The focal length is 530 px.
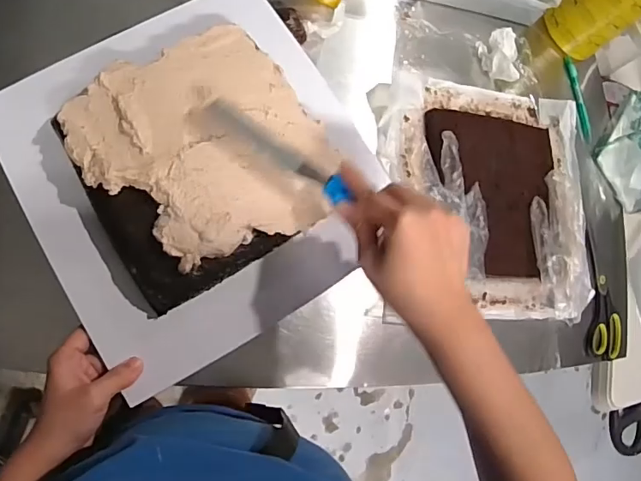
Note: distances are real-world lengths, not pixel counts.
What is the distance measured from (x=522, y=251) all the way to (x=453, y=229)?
30.0 centimetres

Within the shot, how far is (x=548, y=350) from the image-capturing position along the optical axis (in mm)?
650

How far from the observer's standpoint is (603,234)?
2.457ft

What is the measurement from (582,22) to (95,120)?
694 millimetres

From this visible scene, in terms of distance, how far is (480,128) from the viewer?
25.07 inches

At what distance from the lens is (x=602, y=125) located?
0.740 meters

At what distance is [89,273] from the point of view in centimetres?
39.4

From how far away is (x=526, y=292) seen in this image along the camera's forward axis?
646 millimetres

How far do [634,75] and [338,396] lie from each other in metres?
1.034

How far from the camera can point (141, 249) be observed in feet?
1.264

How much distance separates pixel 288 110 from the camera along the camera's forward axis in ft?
1.441

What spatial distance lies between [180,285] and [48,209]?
5.03 inches

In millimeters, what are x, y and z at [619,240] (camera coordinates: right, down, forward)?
(483, 13, 740)

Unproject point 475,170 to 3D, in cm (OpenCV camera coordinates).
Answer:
(19.2, -8.0, 62.1)

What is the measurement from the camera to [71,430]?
1.115ft

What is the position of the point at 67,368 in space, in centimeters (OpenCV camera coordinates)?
(-18.8, 10.3, 36.4)
